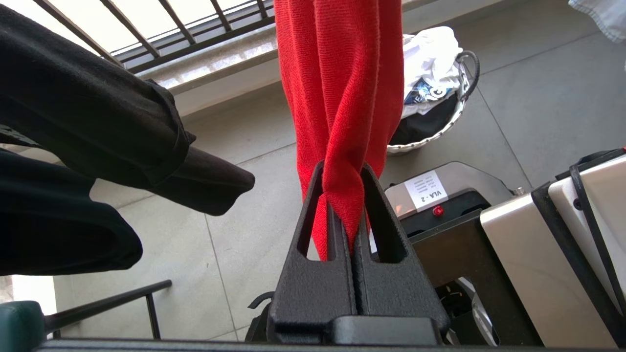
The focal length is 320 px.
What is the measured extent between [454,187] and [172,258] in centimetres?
108.0

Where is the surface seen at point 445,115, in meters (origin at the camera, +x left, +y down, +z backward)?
(-0.395, -0.194, -0.940)

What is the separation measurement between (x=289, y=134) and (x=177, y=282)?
74.1 cm

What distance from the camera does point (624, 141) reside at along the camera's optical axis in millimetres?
1187

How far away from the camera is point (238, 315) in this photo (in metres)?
1.19

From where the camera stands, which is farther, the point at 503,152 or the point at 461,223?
the point at 503,152

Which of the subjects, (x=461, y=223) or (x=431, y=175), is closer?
(x=461, y=223)

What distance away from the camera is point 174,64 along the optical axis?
44.89 inches

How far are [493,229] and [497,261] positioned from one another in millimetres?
31

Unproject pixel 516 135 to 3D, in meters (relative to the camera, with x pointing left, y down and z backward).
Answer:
(-0.803, -0.177, -1.239)

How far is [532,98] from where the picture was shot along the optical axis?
4.156ft

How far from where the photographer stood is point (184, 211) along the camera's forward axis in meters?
1.30

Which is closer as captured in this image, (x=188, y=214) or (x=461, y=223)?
(x=461, y=223)

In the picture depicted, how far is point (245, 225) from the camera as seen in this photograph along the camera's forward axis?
1.27 m

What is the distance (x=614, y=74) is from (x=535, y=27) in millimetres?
351

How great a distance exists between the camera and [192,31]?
3.595 feet

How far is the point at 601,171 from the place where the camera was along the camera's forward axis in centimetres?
27.9
